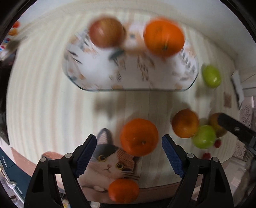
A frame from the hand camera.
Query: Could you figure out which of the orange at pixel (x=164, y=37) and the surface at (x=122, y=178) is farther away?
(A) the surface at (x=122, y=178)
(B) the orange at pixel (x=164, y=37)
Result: A
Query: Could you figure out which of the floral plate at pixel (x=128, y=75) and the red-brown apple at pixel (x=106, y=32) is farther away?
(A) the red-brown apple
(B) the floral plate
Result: B
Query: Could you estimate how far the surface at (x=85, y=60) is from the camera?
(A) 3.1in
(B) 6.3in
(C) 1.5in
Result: B
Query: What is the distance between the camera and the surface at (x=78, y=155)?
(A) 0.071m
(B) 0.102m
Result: A
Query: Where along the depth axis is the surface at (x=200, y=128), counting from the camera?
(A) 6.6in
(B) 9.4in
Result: A
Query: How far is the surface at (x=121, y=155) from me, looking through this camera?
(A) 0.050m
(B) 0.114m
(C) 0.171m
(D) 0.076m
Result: C
